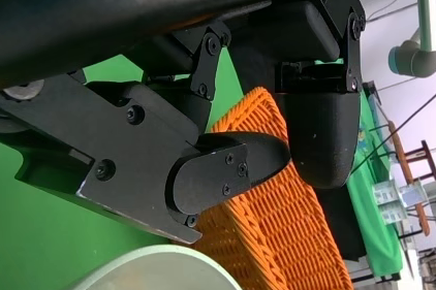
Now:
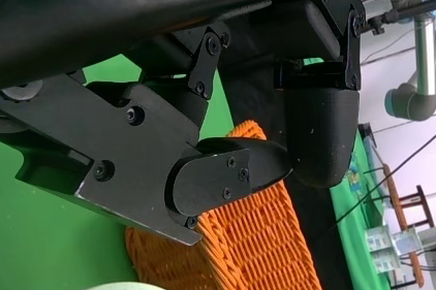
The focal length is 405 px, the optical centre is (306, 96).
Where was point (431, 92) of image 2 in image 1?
[434, 48]
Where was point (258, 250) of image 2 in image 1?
[273, 206]
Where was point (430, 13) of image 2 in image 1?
out of view
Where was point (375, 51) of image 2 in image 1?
[378, 9]
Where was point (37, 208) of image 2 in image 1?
hidden
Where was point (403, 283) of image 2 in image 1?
[410, 232]
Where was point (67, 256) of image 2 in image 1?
[105, 218]
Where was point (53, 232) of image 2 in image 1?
hidden
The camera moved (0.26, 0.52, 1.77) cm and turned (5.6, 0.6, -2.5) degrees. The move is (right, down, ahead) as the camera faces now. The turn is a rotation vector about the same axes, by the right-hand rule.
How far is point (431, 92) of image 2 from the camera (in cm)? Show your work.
In image 1: (434, 48)
Lens distortion: small
Corrected for the turn = (434, 48) rotated by (-5.6, -0.6, 2.5) degrees = (430, 93)
Disparity in x = 430 - 431 = -1 px, too small to triangulate
Estimated depth ≈ 148.0 cm
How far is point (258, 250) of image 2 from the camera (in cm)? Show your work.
In image 1: (273, 206)
Lens distortion: small
Corrected for the turn = (273, 206) rotated by (-5.6, -0.6, 2.5) degrees = (262, 248)
Disparity in x = 262 - 258 = 4 px, too small to triangulate
Estimated depth ≈ 43.1 cm
